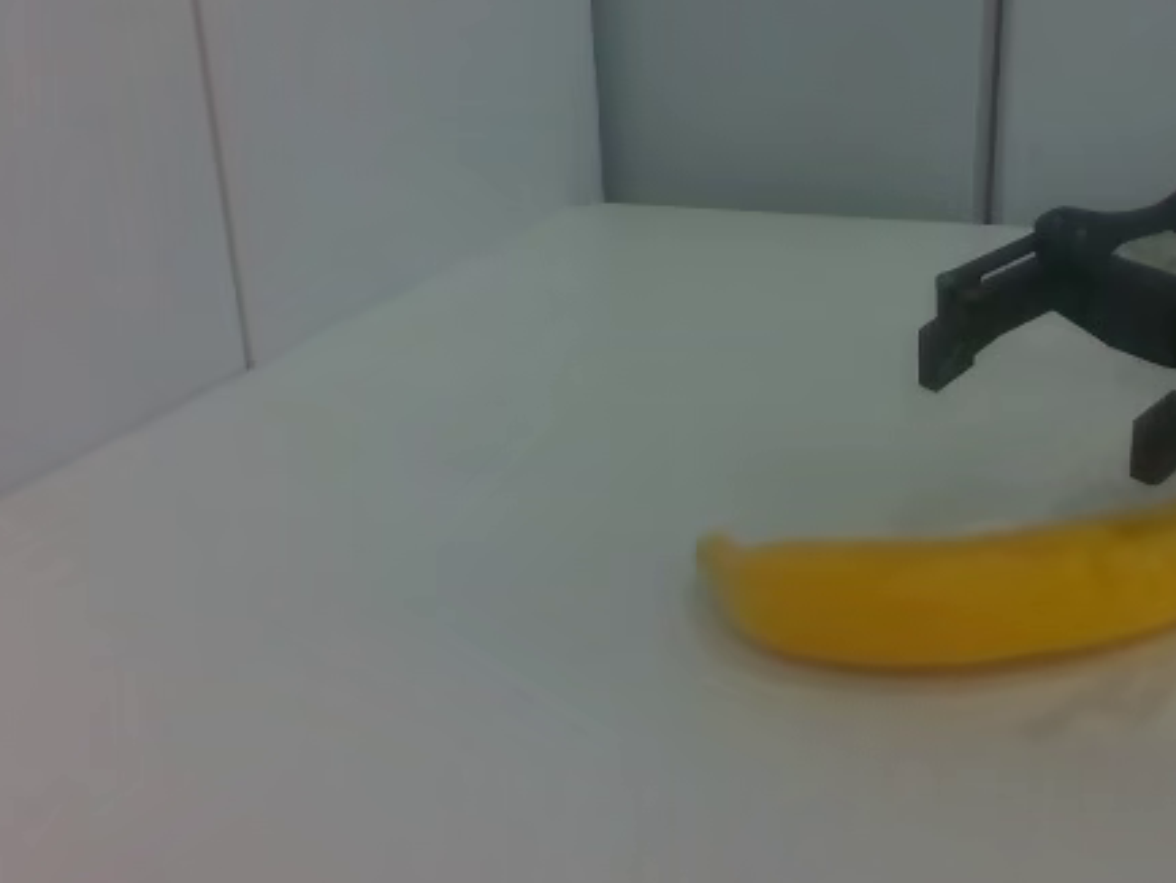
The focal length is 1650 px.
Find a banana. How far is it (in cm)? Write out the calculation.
Pixel: (1003, 597)
Endpoints: (999, 534), (1010, 661)
Span in the image = √((1010 − 999)² + (661 − 534)²) = 127 px
Physical span ≈ 3.7 cm
Depth = focal length × physical span ÷ span in the image = 1650 × 3.7 ÷ 127 = 48.1 cm
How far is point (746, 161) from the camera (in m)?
1.030
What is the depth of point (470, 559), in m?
0.568
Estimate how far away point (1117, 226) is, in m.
0.503
